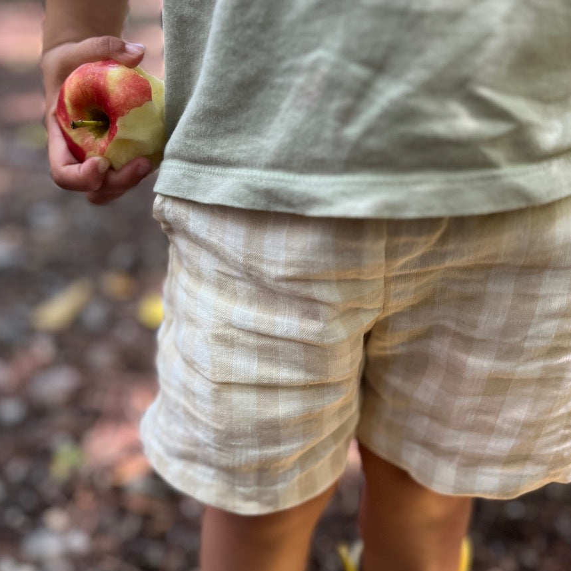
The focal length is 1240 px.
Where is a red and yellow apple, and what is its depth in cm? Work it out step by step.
Pixel: (112, 114)
Opposite edges: (62, 86), (166, 141)
Apparent span = sqrt((166 - 62)^2 + (141 - 86)^2) = 118 px
True span: about 6.6 cm
Depth = focal length * true span / apparent span = 1240 * 6.6 / 118 = 69.4 cm
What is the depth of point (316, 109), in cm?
63.0
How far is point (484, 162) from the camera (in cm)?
63.4
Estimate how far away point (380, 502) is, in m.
0.844
